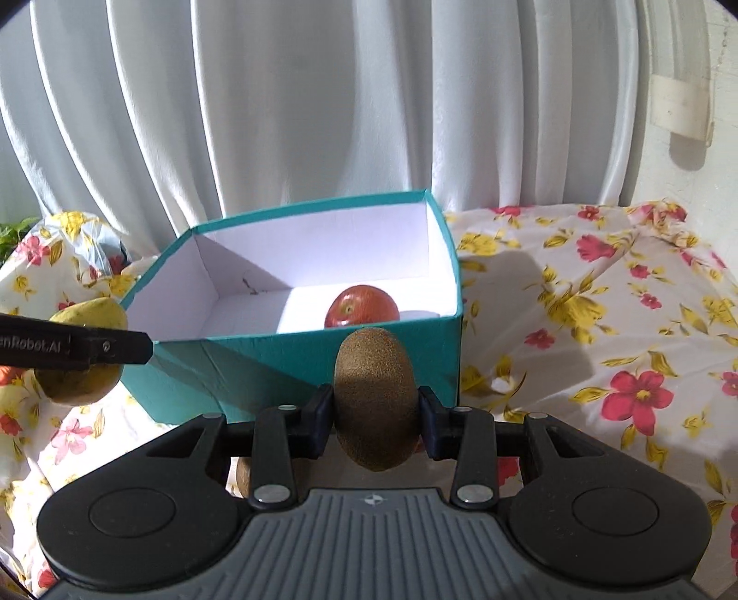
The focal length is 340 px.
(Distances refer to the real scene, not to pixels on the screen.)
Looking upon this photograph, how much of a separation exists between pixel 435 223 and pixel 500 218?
25.3 cm

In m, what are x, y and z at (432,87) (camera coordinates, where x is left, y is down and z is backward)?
(-0.087, -0.327, -0.424)

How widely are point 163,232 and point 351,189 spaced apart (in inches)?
14.33

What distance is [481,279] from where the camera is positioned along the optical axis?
38.9 centimetres

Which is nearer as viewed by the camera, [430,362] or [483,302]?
[430,362]

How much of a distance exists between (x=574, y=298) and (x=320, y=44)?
471 mm

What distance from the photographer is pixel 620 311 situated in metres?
0.31

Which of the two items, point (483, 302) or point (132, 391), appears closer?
point (132, 391)

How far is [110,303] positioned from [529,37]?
0.58 metres

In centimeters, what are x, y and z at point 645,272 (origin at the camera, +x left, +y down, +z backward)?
(-36.8, -5.1, -35.6)

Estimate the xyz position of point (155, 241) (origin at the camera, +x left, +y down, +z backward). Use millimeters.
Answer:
(420, -133, -558)

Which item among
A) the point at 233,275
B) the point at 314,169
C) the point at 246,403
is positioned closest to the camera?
the point at 246,403

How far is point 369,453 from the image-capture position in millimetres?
112

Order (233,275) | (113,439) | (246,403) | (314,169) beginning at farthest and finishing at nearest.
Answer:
(314,169) > (233,275) > (113,439) > (246,403)

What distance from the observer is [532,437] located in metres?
0.07

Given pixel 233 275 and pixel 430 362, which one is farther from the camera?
pixel 233 275

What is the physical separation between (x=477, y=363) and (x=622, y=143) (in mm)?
503

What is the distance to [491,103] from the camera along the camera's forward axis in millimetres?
420

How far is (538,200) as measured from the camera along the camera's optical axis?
0.53m

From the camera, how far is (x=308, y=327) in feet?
1.18

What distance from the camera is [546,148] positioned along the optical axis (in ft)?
1.54

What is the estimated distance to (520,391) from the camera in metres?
0.26

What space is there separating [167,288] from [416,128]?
1.346ft
